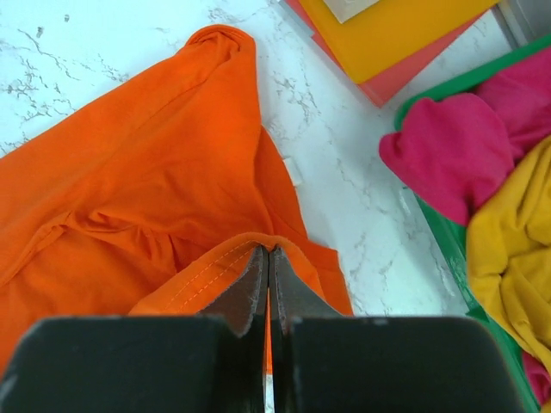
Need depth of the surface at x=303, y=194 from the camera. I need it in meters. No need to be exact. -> Roughly 0.30 meters
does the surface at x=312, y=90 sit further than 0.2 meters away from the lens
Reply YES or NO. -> YES
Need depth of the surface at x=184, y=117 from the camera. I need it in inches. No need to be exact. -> Roughly 11 inches
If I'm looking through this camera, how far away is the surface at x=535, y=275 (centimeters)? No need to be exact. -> Roughly 25 centimeters
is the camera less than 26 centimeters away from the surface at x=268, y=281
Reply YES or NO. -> YES
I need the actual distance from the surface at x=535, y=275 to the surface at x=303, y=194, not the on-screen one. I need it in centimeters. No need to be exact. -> Roughly 19 centimeters
